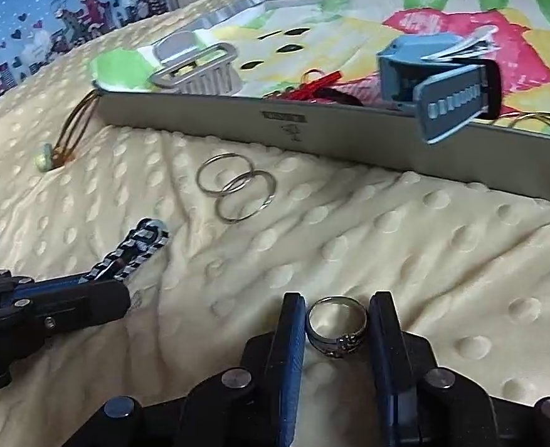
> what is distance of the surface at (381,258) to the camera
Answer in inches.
5.1 in
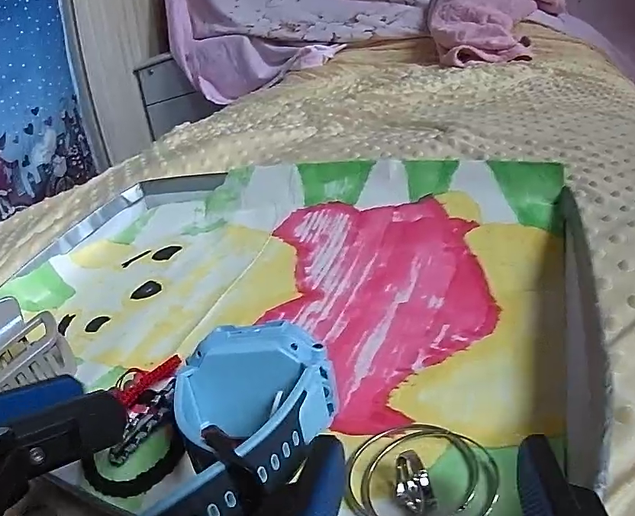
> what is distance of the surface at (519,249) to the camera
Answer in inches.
9.4 in
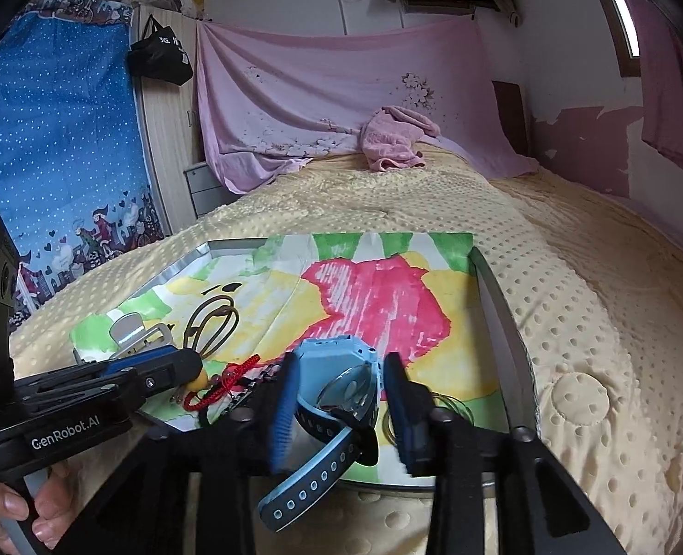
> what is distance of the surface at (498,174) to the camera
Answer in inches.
42.6 in
